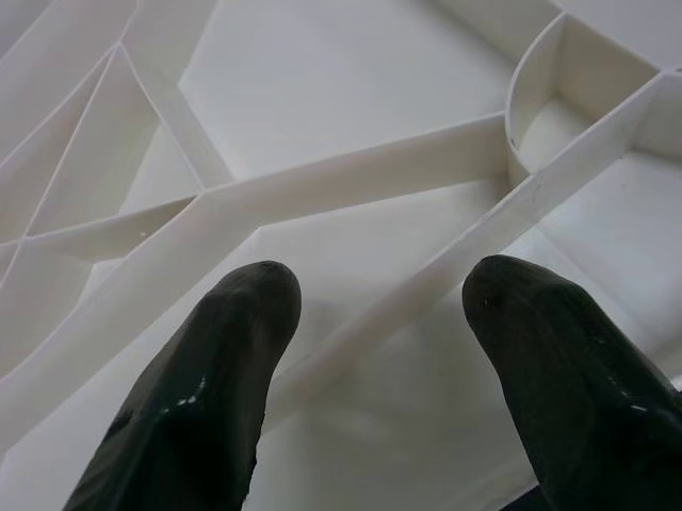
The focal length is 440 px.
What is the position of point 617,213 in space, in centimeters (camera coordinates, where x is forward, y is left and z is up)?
(11.0, -6.9, 1.0)

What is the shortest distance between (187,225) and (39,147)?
0.348 feet

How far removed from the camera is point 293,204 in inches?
5.54

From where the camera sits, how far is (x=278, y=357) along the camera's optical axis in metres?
0.09

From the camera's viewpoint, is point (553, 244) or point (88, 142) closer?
point (553, 244)

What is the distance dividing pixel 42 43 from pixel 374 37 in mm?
156

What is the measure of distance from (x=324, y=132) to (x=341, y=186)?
0.03m

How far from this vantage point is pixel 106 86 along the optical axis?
189 millimetres

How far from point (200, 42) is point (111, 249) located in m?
0.10

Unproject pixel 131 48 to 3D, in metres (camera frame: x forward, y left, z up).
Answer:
(0.198, 0.098, 0.094)

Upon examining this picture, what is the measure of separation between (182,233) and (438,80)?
3.74 inches

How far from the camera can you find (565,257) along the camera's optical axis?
111 mm

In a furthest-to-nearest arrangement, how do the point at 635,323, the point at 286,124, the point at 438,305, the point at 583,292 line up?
the point at 286,124 → the point at 438,305 → the point at 635,323 → the point at 583,292

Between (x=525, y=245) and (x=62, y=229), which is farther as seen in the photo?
(x=62, y=229)

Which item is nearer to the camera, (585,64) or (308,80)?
(585,64)

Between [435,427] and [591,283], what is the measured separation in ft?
0.17

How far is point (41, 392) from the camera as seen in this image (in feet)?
0.50

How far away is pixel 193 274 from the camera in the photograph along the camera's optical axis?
148mm

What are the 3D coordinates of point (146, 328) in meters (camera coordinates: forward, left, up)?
(0.152, 0.070, -0.026)

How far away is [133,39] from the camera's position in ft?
0.66

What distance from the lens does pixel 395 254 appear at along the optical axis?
0.412ft

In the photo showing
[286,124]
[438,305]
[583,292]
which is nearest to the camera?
[583,292]

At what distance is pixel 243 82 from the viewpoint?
0.573 ft
